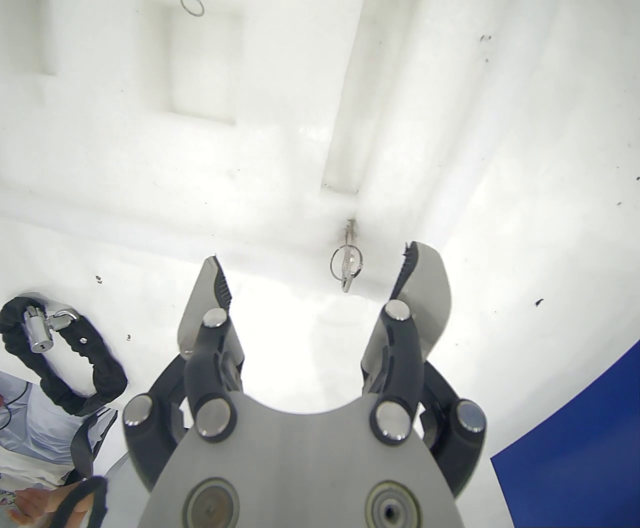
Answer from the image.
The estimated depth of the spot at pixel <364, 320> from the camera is 21.5cm.
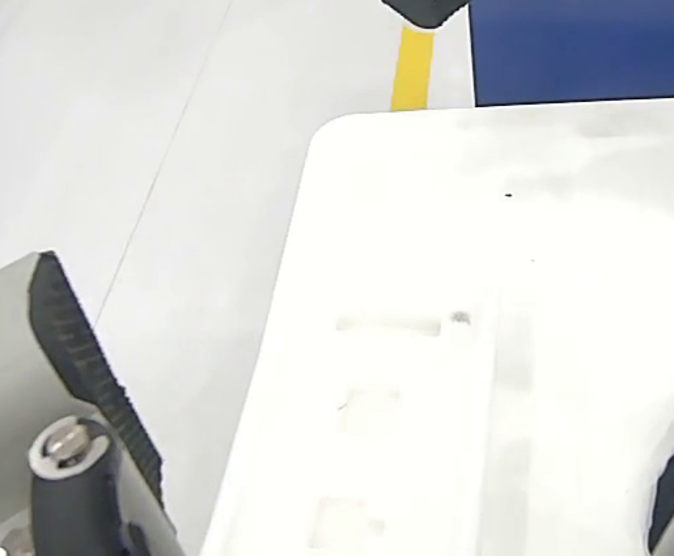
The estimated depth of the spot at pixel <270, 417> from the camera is 52.2cm.
